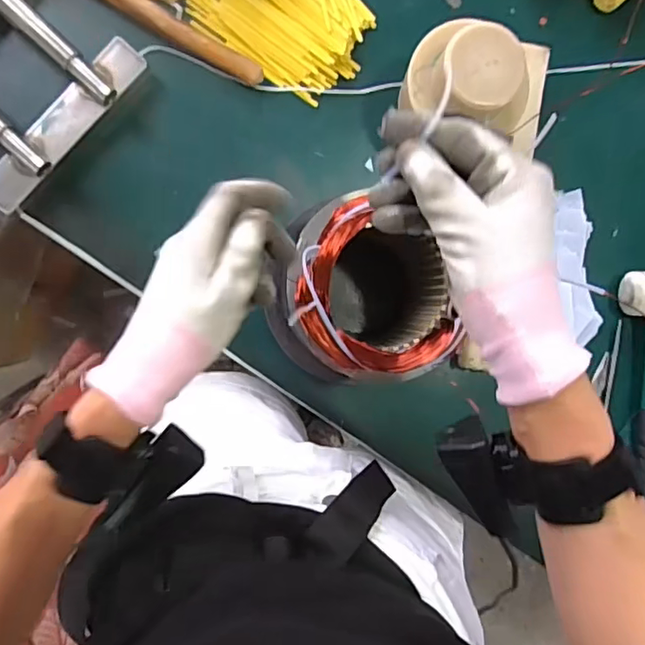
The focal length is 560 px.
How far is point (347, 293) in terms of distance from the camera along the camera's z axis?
0.58 m

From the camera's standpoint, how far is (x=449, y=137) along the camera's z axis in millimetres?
283

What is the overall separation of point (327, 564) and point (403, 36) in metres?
0.51

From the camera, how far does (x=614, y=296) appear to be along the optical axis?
61.1 cm

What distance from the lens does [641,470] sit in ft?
2.00

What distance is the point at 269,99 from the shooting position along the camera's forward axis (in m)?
0.58

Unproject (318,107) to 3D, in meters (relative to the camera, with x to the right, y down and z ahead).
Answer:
(-0.004, -0.221, 0.586)

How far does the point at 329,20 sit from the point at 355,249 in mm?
229

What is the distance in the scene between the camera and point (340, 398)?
0.59m

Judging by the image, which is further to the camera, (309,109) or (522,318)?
(309,109)

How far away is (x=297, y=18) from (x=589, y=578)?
54.2cm

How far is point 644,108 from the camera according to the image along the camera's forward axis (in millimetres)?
619

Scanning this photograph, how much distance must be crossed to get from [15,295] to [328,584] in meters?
0.83

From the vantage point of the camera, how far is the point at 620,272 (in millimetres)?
617

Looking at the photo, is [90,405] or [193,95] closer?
[90,405]

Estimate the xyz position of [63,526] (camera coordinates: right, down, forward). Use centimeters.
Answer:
(-14.3, 11.3, 30.5)

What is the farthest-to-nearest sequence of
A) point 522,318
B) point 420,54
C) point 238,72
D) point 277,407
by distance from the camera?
point 277,407 → point 238,72 → point 420,54 → point 522,318

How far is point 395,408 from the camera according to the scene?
1.937 feet

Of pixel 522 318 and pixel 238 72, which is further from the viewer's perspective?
pixel 238 72

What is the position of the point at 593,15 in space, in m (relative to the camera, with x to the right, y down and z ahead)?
(0.287, -0.324, 0.604)

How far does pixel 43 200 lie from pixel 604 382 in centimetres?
62.1

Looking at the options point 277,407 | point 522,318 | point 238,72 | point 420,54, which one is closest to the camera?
point 522,318

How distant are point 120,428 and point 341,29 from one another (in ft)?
1.51
